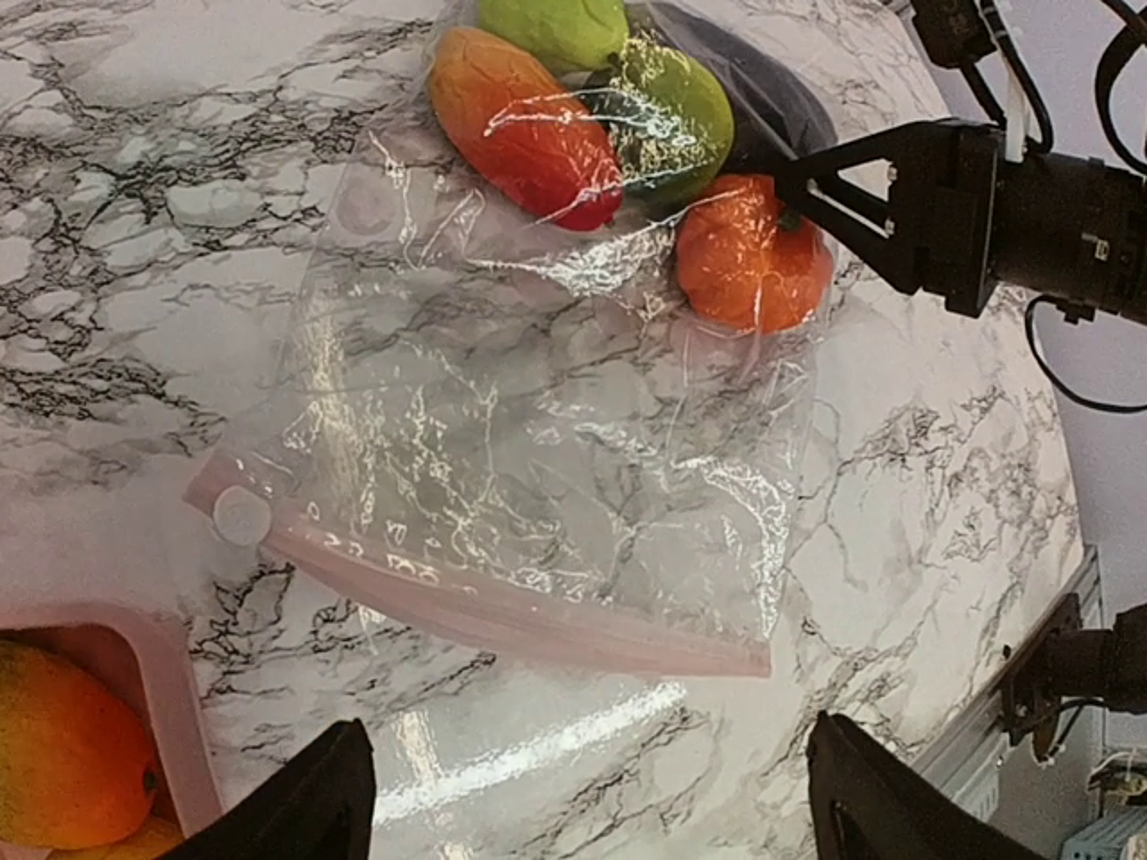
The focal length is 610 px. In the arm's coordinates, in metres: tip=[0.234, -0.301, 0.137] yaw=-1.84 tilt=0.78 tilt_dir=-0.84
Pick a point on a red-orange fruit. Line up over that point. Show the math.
Red-orange fruit: pixel (529, 126)
Where the gripper would land: (424, 661)
Offset right in the picture ≈ 0.020 m
Offset up in the picture ≈ 0.201 m
Picture right, in the arm's axes = (cos(yaw), sin(yaw)) = (cos(-1.84), sin(-1.84)) = (-0.266, -0.964)
Picture up, in the arm's axes = (-sin(yaw), cos(yaw)) = (0.964, -0.266)
Move = offset right × picture right + offset up × picture up = 0.020 × (-0.266, -0.964) + 0.201 × (0.964, -0.266) = (0.188, -0.073) m
New position = tip + move = (0.234, -0.301) + (0.188, -0.073) = (0.422, -0.374) m
Length of the move = √(0.188² + (-0.073)²) = 0.202 m
Lined up before the move (within 0.02 m)? 0.202 ≥ 0.02, so no
